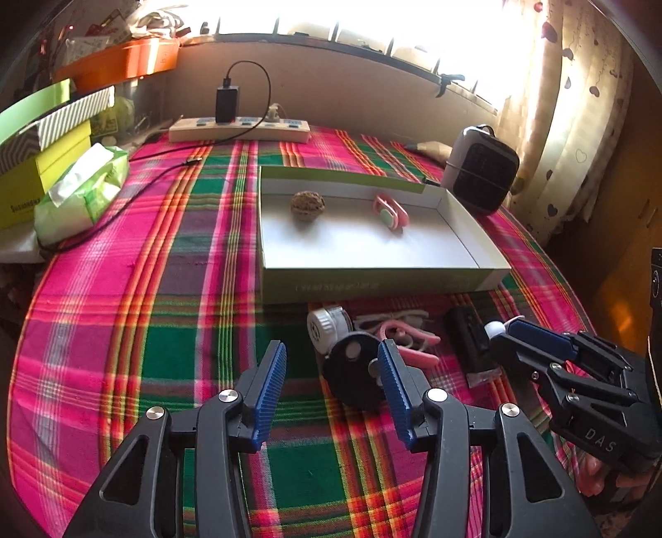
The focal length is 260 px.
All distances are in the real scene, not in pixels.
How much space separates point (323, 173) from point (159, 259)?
18.3 cm

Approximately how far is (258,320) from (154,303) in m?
0.08

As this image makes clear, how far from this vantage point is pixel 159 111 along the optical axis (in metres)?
0.40

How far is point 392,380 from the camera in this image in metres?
0.09

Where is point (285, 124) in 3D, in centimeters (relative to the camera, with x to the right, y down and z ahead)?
(-8.1, -28.3, 39.2)

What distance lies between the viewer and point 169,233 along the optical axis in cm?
19.6

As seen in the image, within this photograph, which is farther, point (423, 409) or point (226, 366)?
point (226, 366)

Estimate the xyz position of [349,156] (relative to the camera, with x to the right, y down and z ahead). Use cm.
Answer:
(3.2, -21.5, 40.1)

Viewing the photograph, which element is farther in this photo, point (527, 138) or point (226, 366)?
point (527, 138)

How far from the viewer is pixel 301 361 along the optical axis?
6.01 inches

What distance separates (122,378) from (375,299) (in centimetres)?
19.1

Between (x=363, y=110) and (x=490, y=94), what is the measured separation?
429 mm

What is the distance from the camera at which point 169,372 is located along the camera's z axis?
0.410ft

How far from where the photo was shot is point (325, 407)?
136 mm

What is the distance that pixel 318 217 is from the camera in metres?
0.25

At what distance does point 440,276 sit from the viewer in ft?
0.63

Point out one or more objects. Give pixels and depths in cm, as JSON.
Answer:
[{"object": "pink clip", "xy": [391, 211], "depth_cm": 26.0}, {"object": "plaid tablecloth", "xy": [166, 331], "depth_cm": 14.1}, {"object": "walnut", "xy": [307, 205], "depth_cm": 22.3}]

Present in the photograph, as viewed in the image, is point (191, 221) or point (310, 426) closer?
point (310, 426)
